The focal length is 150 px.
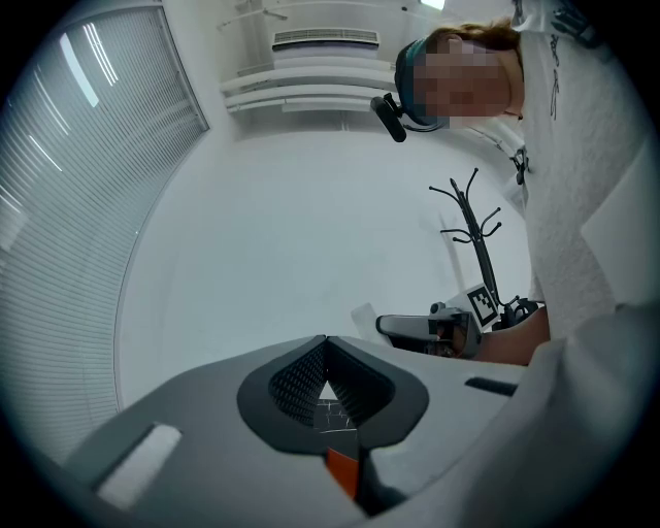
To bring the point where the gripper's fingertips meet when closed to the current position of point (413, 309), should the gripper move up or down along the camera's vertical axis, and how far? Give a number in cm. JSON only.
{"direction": "down", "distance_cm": 16.9}

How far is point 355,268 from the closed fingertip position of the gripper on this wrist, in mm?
640

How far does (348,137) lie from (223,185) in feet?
3.71

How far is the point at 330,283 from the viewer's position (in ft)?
2.35

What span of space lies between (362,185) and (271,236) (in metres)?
0.65

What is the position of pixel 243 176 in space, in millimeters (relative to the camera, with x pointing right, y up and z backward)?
(-638, 651, -1013)

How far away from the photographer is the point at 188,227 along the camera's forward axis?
0.86 metres

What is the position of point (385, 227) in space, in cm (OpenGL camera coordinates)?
(31.4, 19.2, -81.4)

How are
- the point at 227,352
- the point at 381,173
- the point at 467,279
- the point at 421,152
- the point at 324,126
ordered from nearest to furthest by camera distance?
1. the point at 227,352
2. the point at 467,279
3. the point at 381,173
4. the point at 421,152
5. the point at 324,126

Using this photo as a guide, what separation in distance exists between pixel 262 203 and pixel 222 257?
407mm

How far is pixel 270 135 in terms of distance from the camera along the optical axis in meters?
1.25

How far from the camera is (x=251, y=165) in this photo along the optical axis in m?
1.06

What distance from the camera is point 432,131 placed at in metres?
1.32

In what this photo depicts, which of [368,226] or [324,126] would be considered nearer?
[368,226]

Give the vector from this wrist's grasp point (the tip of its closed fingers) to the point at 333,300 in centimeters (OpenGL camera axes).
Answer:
(1.8, -12.0, -57.9)

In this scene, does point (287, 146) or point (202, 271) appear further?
point (287, 146)

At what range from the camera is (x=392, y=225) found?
0.82 meters

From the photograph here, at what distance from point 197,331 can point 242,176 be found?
1091 mm

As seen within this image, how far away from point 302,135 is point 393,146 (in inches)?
32.73

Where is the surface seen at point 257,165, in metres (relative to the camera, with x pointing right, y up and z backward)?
(-0.560, 0.770, -1.058)

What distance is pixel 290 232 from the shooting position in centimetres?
82.1

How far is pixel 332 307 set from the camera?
67.8cm

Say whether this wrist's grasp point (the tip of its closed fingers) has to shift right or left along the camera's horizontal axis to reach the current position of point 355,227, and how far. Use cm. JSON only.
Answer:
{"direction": "right", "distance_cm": 13.9}

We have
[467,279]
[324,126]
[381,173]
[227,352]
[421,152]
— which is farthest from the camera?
[324,126]

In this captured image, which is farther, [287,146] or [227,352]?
[287,146]

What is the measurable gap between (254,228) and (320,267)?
0.46 metres

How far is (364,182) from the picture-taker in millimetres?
944
